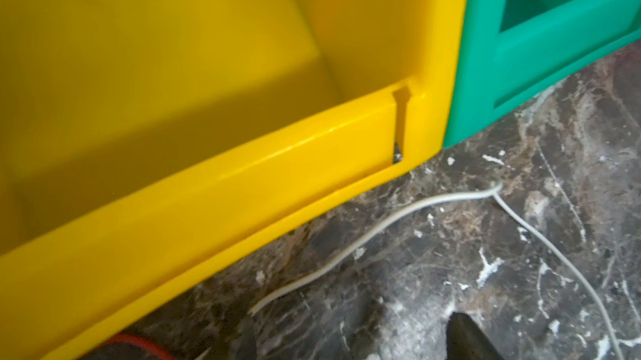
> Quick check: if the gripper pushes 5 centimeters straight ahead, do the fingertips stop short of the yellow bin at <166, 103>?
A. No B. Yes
A.
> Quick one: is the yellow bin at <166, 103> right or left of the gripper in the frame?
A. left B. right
A.
